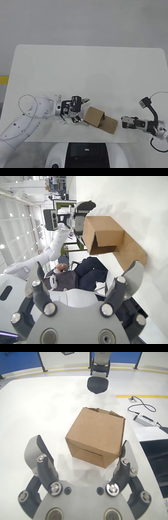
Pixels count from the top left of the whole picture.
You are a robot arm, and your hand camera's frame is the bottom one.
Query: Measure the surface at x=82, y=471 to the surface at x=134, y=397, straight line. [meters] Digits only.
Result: 1.74
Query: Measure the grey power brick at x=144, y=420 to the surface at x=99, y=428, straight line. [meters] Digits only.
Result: 1.16
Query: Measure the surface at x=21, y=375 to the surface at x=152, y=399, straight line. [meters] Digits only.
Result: 3.60
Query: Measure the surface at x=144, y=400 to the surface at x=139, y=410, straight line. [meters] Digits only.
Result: 0.32
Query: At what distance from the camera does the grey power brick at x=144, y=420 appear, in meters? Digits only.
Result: 0.96
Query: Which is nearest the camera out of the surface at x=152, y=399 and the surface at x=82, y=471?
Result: surface at x=82, y=471
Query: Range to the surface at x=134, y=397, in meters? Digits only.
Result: 1.38
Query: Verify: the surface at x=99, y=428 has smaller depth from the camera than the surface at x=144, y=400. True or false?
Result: True
